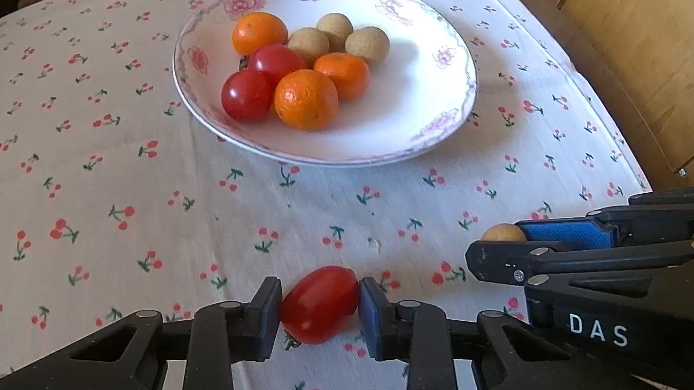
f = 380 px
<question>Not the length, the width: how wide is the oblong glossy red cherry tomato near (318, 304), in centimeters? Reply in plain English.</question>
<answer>To grasp the oblong glossy red cherry tomato near (318, 304), the gripper must open about 3.6 cm.</answer>
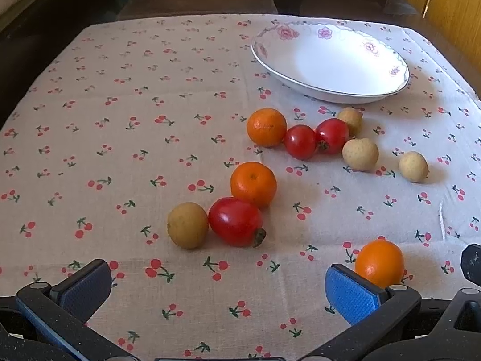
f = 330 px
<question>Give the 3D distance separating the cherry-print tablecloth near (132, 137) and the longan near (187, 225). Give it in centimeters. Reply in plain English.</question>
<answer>The distance separating the cherry-print tablecloth near (132, 137) and the longan near (187, 225) is roughly 12.5 cm.</answer>
